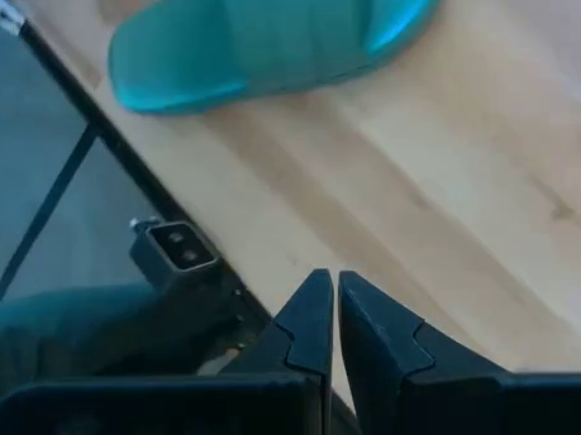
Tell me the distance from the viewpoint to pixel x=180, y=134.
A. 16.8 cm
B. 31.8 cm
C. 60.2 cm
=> B
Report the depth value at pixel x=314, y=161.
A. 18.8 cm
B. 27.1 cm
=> B
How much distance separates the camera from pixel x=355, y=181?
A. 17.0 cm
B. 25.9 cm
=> B
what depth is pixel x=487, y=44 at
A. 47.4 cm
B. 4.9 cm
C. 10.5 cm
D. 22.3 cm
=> D
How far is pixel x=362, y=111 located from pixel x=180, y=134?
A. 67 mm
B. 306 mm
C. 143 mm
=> C
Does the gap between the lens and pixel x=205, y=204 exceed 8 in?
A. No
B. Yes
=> B
